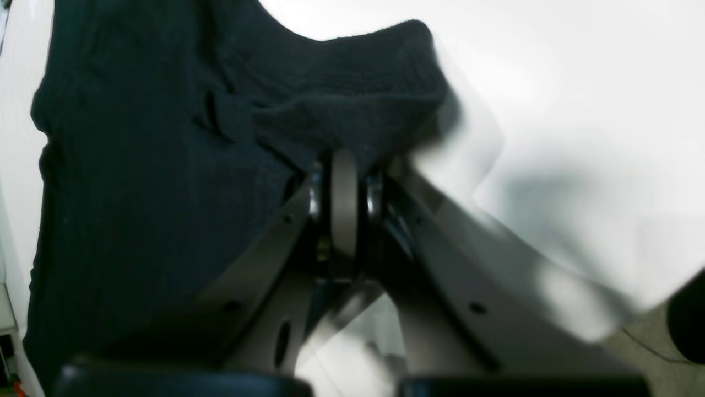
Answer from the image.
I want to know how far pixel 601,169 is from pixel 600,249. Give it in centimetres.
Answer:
2.6 cm.
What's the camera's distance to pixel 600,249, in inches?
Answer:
3.8 in.
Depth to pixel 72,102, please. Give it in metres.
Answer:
0.277 m.
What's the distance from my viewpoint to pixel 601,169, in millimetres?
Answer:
96 mm.
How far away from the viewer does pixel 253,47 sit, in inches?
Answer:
6.3 in.
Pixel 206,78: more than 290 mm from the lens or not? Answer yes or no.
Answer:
No.
